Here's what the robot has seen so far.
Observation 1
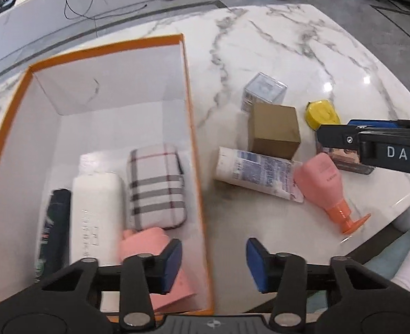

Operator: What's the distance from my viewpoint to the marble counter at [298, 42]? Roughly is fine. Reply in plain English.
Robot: From where the picture was taken, the marble counter at [298, 42] is about 0.47 m away.
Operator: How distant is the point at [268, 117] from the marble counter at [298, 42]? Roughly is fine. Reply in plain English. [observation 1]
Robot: The real-world distance between the marble counter at [298, 42] and the point at [268, 117] is approximately 0.29 m.
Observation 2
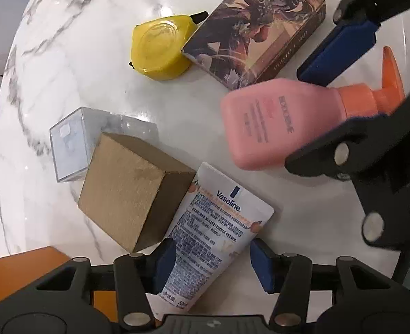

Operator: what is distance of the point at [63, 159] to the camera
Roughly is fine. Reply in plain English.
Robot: Seen from the camera, the point at [63, 159] lies at a depth of 0.17 m.
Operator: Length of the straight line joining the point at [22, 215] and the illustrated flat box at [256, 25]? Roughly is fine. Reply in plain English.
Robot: The point at [22, 215] and the illustrated flat box at [256, 25] are 0.35 m apart.
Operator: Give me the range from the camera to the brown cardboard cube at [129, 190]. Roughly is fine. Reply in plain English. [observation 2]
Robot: The distance between the lens and the brown cardboard cube at [129, 190] is 0.14 m.
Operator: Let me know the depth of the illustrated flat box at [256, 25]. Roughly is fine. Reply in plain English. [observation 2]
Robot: The illustrated flat box at [256, 25] sits 0.14 m from the camera.
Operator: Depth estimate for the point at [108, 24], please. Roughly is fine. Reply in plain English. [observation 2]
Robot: The distance between the lens and the point at [108, 24] is 0.22 m.
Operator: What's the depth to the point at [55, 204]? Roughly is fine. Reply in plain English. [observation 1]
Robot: The point at [55, 204] sits 0.25 m from the camera.
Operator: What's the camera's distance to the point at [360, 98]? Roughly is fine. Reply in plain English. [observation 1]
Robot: The camera is separated from the point at [360, 98] by 0.39 m.
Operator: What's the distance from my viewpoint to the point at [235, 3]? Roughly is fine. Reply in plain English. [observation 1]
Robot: The depth of the point at [235, 3] is 1.38 m.
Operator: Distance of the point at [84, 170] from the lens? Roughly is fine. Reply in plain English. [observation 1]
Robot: The range from the camera to the point at [84, 170] is 0.31 m.
